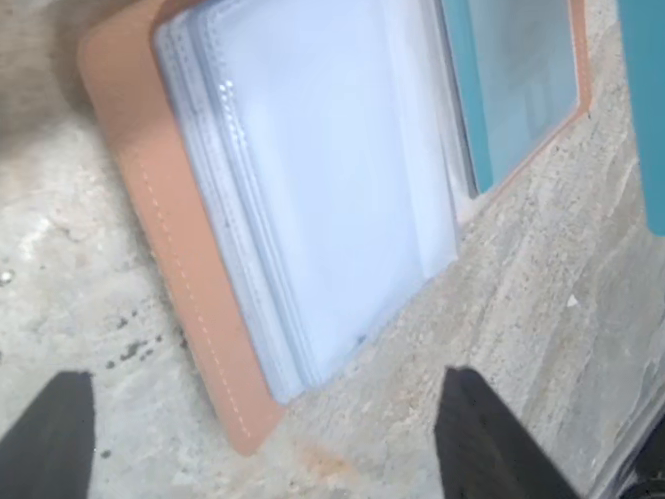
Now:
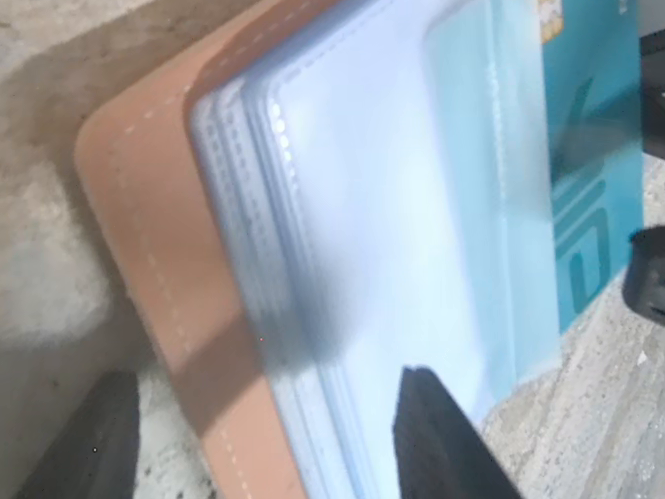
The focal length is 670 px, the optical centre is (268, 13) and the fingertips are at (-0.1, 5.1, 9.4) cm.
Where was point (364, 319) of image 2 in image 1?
[290, 194]
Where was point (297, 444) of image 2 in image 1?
[240, 293]
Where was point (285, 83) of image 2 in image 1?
[219, 14]
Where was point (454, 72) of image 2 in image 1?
[358, 19]
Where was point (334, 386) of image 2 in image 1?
[266, 247]
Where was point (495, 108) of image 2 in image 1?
[390, 46]
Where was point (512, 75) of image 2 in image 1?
[400, 23]
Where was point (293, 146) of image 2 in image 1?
[227, 62]
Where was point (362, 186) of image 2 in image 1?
[285, 94]
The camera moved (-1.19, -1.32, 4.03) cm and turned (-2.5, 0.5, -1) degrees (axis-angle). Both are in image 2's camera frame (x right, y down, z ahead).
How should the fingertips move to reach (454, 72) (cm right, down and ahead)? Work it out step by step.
Same point in image 1: (358, 19)
Lens distortion: small
Corrected for the turn = (358, 19) rotated by (2.5, -0.5, 1) degrees = (352, -9)
Shift in x = 352 - 454 = -102 px
Pixels from centre = 352 - 268 = 84 px
Depth = (focal length × move right - pixels from centre × move ahead) / shift = (670 × (-1.19) - 84 × 4.03) / (-102) = (-797.3 - 338.52) / (-102) = -1135.82 / (-102) = 11.1 cm
Right of the camera = (x - centre x) × depth / focal length = (454 - 268) × 11.1 / 670 = 3.1 cm
Down from the camera = (y - centre y) × depth / focal length = (72 - 13) × 11.1 / 670 = 1.0 cm
From the fingertips = (right, down, depth) - fingertips = (3.1, 1.0, 11.1) - (-0.1, 5.1, 9.4) = (3.2, -4.1, 1.7) cm
Is that point where the fingertips would close? no
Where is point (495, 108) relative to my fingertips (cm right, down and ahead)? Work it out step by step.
Same point in image 1: (390, 46)
Lens distortion: small
Corrected for the turn = (390, 46) rotated by (2.5, -0.5, 1) degrees = (383, 19)
Shift in x = 383 - 495 = -112 px
Pixels from centre = 383 - 268 = 115 px
Depth = (focal length × move right - pixels from centre × move ahead) / shift = (670 × (-1.19) - 115 × 4.03) / (-112) = (-797.3 - 463.45) / (-112) = -1260.75 / (-112) = 11.3 cm
Right of the camera = (x - centre x) × depth / focal length = (495 - 268) × 11.3 / 670 = 3.8 cm
Down from the camera = (y - centre y) × depth / focal length = (108 - 13) × 11.3 / 670 = 1.6 cm
From the fingertips = (right, down, depth) - fingertips = (3.8, 1.6, 11.3) - (-0.1, 5.1, 9.4) = (3.9, -3.5, 1.9) cm
Is that point where the fingertips would close? no
